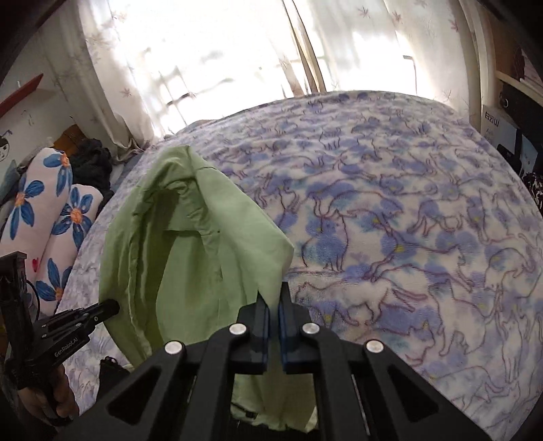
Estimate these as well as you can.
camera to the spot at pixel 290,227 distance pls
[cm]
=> 33.5 centimeters
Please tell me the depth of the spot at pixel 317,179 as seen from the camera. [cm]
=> 37.3 centimeters
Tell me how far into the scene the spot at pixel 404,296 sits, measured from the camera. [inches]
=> 8.4 inches
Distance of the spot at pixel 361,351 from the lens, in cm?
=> 6.4 centimeters
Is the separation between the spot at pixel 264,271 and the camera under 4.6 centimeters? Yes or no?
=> no
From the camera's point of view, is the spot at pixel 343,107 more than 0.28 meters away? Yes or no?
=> yes
